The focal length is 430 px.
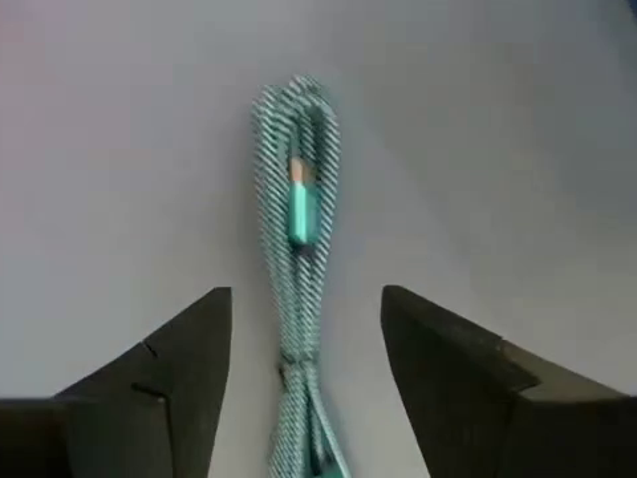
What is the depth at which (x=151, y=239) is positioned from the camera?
0.502 feet

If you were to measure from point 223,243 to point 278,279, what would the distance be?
0.024 m

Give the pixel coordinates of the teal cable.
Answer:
(300, 227)

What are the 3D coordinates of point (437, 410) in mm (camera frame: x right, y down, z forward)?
(22, 32, 82)

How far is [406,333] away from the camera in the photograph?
0.306 ft

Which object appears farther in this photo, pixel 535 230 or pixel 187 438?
pixel 535 230

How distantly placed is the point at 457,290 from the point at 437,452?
0.071m

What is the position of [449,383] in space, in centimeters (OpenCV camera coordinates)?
(2.3, 2.5, 7.8)

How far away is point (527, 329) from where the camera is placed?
14.7 centimetres

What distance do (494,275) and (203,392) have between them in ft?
0.346

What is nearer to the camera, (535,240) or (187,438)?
(187,438)

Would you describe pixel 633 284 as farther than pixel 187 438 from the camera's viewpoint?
Yes

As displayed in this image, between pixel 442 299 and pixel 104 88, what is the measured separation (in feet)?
0.455

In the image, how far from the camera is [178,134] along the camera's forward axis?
14.7 cm

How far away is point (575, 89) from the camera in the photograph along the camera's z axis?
13.5 centimetres

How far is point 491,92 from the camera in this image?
0.137 meters

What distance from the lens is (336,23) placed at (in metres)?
0.138

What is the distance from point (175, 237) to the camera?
152 millimetres
